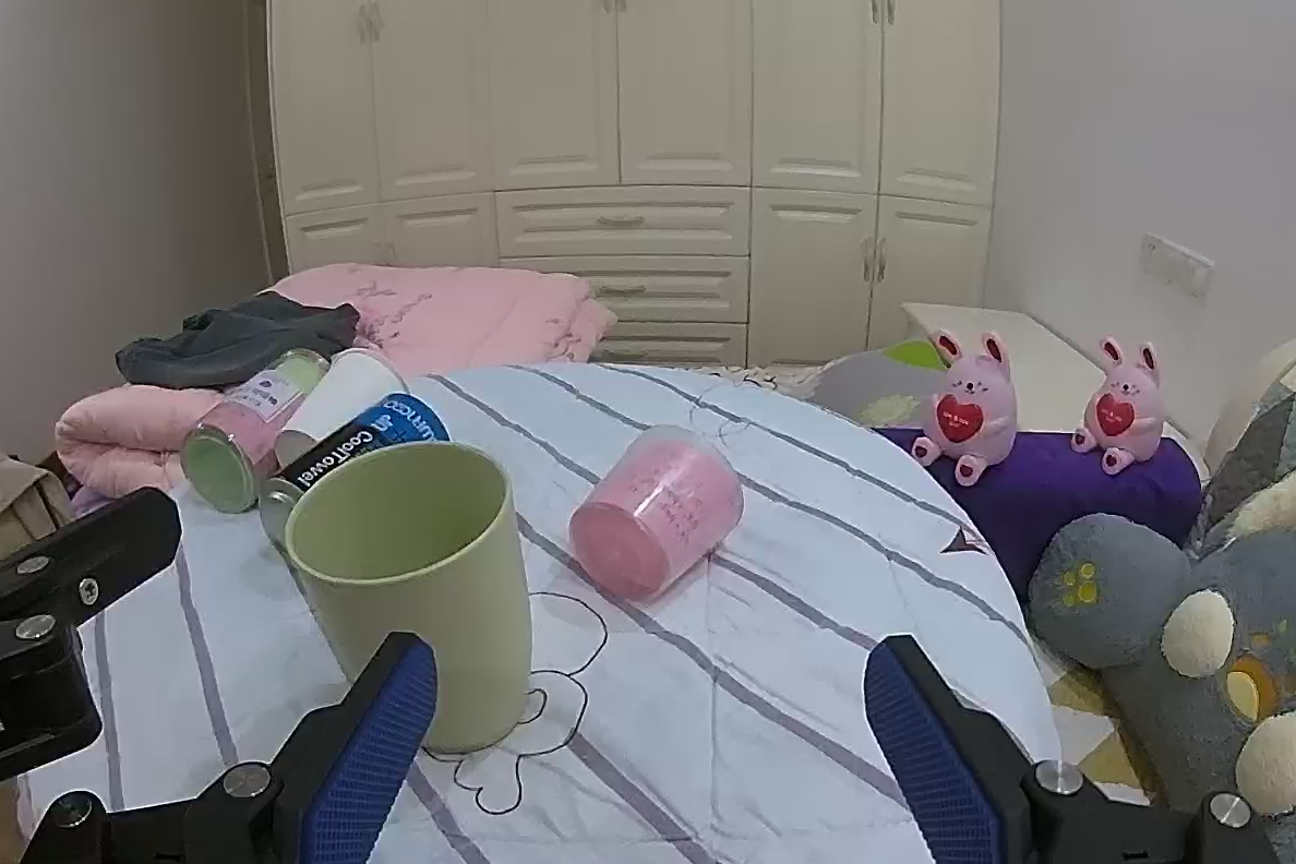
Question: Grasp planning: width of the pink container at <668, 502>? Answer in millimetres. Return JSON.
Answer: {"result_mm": 58}

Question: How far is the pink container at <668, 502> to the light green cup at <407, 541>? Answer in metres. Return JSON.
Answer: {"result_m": 0.118}

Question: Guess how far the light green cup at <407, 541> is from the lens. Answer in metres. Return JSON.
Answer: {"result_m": 0.249}

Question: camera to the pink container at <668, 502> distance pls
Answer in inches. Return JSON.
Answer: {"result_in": 12.1}

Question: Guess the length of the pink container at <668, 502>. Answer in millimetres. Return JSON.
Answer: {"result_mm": 87}

